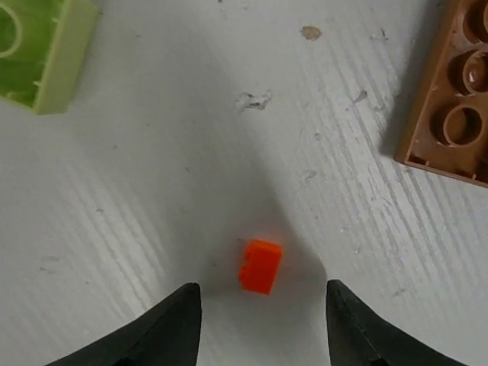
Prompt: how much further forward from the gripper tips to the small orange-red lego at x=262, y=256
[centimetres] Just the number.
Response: 0.7

